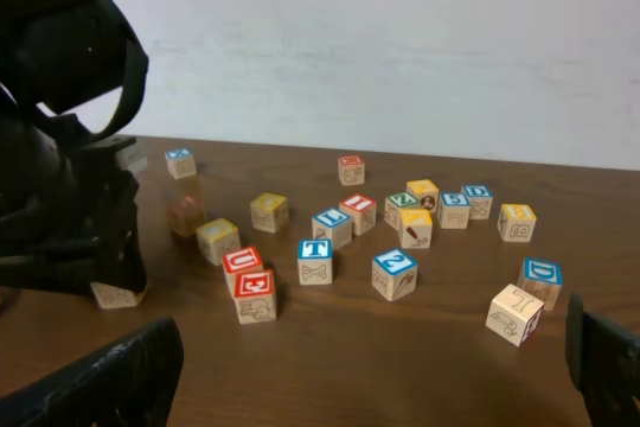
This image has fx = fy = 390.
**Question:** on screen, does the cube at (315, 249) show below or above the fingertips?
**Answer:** Above

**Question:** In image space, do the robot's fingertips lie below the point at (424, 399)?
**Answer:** No

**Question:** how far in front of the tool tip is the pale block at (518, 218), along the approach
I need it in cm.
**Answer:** 29.7 centimeters

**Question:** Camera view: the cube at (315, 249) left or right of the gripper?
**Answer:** Left

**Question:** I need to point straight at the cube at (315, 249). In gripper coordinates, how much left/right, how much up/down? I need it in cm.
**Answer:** 5.1 centimeters left, 10.4 centimeters down

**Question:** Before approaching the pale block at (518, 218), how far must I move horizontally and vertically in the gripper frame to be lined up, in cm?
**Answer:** 15.5 centimeters right, 10.5 centimeters down

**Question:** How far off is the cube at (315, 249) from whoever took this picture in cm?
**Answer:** 34.8 centimeters

